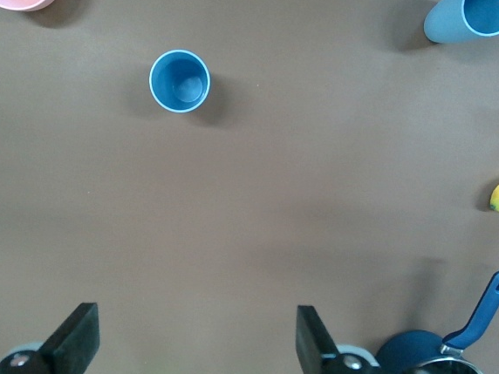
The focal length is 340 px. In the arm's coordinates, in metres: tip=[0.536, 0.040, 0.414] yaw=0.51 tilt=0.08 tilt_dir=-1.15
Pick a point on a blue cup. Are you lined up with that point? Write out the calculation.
Blue cup: pixel (179, 76)
Going straight down, the gripper lands at: (215, 176)
Error right in the image ≈ -0.055 m
Error up in the image ≈ 0.162 m
Image right, in the arm's axes = (cos(yaw), sin(yaw)) = (cos(0.51), sin(0.51)) = (0.873, 0.488)
Image up, in the arm's axes = (-sin(yaw), cos(yaw)) = (-0.488, 0.873)
Move = error right · image right + error up · image up = -0.055 · (0.873, 0.488) + 0.162 · (-0.488, 0.873) = (-0.127, 0.115) m
New position = tip + move = (0.536, 0.040) + (-0.127, 0.115) = (0.409, 0.155) m
Distance to move = √((-0.127)² + 0.115²) = 0.171 m
Lined up (within 0.02 m)? 0.171 ≥ 0.02, so no
